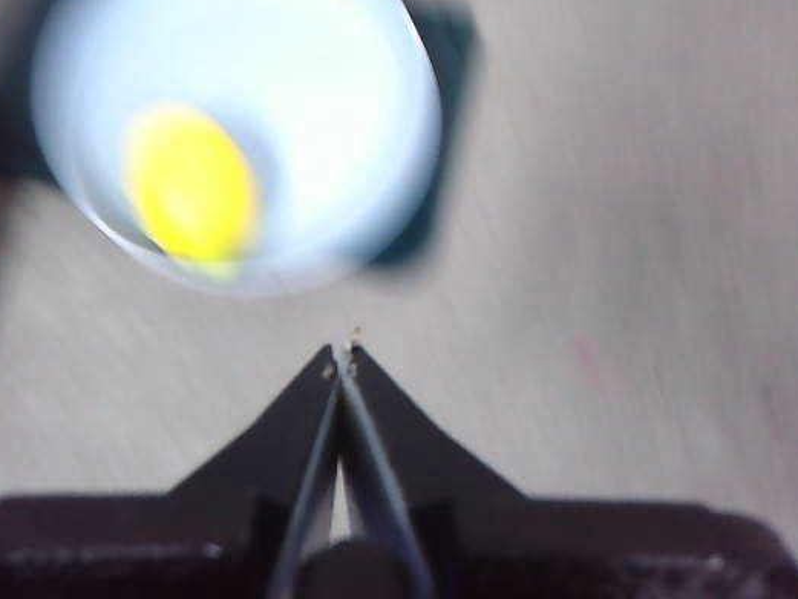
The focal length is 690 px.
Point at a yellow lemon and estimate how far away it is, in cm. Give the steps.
Pixel: (192, 192)
Endpoints: (135, 214), (245, 159)
Size in the image = √((245 − 135)² + (214 − 159)²) = 123 px
Physical size ≈ 6.0 cm
Distance from the camera = focal length × physical size / size in the image = 690 × 6.0 / 123 = 33.7 cm
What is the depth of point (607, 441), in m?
0.336
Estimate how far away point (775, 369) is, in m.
0.344
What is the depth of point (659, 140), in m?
0.384
